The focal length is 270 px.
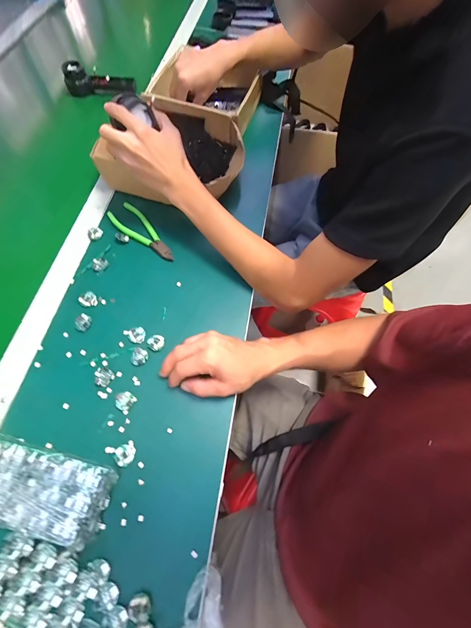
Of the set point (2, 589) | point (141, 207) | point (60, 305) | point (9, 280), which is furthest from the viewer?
point (9, 280)

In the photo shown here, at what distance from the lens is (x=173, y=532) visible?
324 millimetres

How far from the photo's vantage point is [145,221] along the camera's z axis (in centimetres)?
49.3

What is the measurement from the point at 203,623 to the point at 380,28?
0.689 metres

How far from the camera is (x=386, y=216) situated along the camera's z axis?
1.093ft

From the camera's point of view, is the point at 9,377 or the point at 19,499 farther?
the point at 9,377

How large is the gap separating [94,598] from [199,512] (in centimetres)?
12.7

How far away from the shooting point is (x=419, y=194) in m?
0.339

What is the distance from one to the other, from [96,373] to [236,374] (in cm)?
20.2

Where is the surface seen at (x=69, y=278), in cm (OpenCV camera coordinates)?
(-27.2, -5.8, 44.5)

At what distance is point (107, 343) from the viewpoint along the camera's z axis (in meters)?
0.407

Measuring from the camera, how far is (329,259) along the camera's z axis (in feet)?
1.266

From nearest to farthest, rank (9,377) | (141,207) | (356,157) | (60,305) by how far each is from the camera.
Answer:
(9,377) → (60,305) → (141,207) → (356,157)

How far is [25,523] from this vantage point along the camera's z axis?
283 millimetres

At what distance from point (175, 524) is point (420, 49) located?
0.632 metres

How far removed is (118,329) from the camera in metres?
0.418

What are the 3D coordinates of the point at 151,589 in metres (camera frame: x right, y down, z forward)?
(-0.092, 0.303, 0.298)

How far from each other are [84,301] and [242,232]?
0.272 m

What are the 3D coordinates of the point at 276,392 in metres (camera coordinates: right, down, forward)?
(0.078, 0.151, 0.520)

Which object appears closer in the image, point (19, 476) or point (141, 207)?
point (19, 476)

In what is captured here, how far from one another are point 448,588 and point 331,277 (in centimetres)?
32.4

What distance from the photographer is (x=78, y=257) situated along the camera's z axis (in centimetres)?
46.4

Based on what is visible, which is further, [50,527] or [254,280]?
[254,280]
